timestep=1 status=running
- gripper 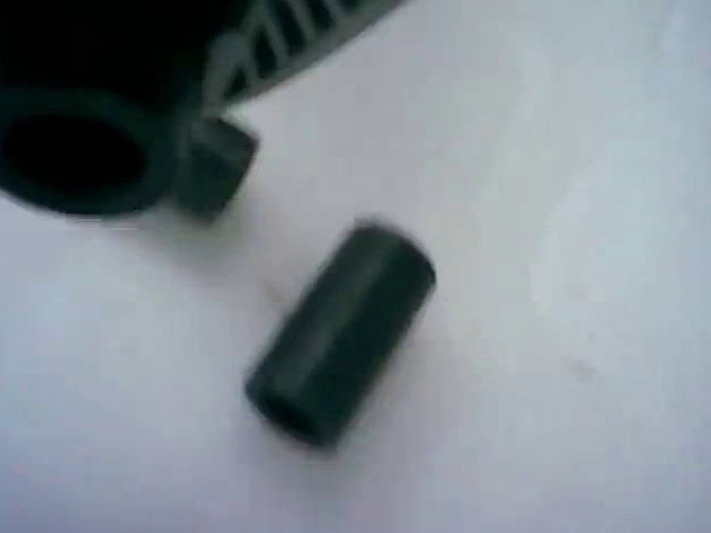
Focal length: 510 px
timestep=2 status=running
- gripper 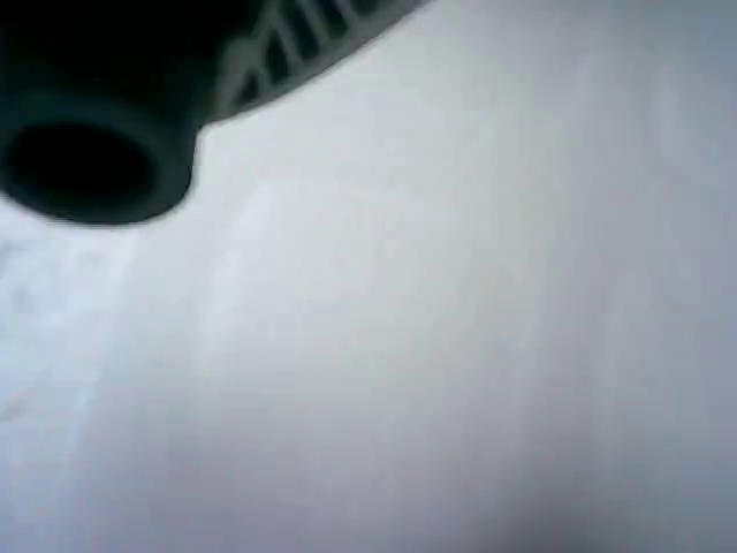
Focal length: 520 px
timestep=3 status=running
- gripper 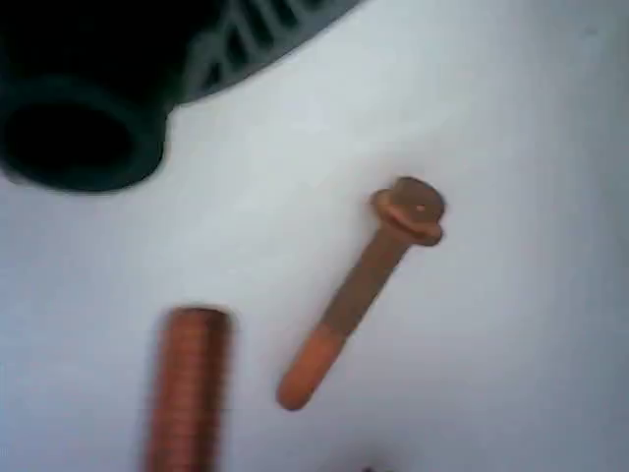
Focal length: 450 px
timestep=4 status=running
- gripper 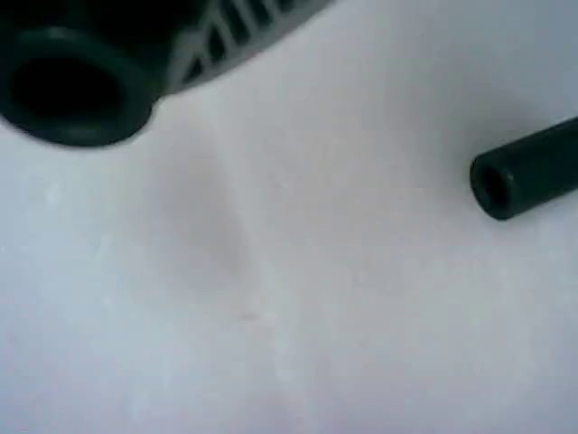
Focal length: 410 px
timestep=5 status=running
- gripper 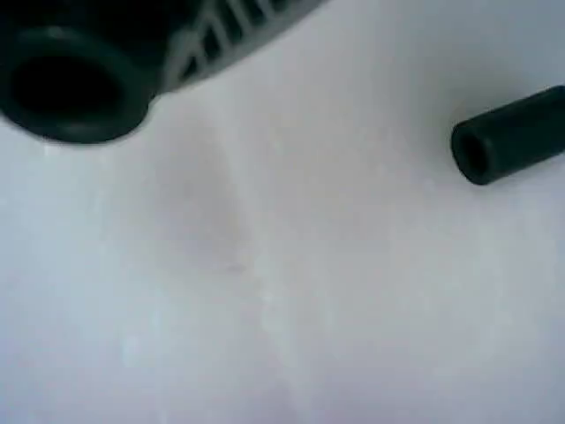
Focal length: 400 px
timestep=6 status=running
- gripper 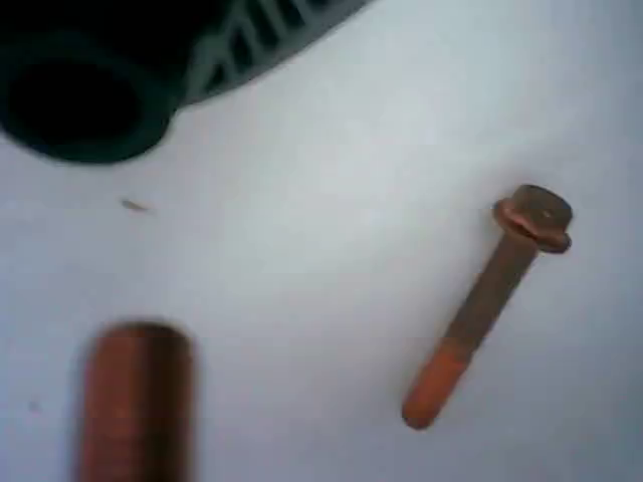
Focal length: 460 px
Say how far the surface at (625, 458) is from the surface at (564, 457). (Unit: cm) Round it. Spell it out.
Three centimetres
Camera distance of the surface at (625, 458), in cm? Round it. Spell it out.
Twenty centimetres
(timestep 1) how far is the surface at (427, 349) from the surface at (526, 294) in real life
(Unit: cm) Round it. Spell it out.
Five centimetres
